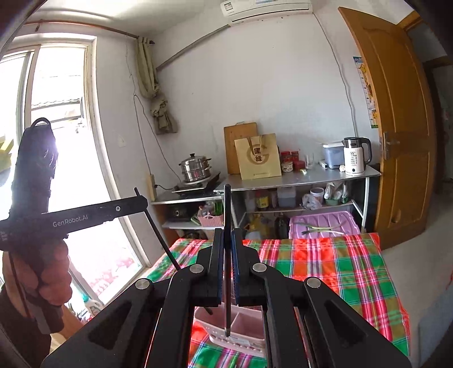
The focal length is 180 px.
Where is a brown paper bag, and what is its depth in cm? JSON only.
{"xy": [258, 158], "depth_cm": 126.1}
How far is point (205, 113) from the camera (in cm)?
154.5
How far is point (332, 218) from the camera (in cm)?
118.4
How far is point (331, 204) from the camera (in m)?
1.264
